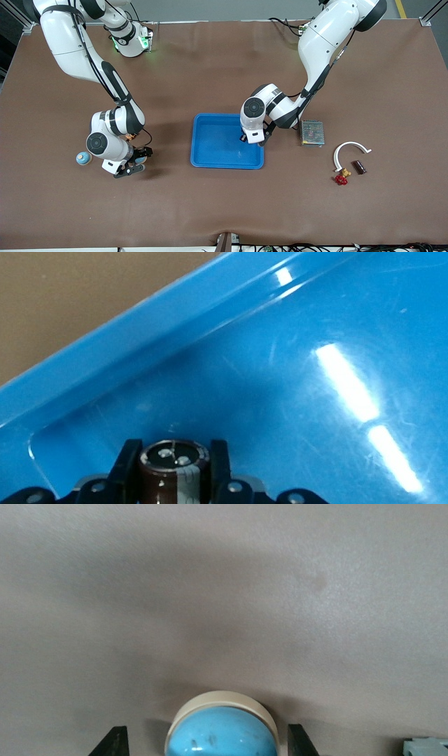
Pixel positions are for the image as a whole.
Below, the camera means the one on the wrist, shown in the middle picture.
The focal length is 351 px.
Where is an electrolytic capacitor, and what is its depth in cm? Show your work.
Position in the image: (172, 487)
Opposite edges: (140, 496), (201, 496)
Apparent span = 201 − 140 = 61 px
Real span ≈ 2.4 cm
Depth = focal length × real span / apparent span = 351 × 2.4 / 61 = 13.8 cm
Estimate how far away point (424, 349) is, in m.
0.143
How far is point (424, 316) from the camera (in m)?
0.141
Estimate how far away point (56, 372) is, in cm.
12.8
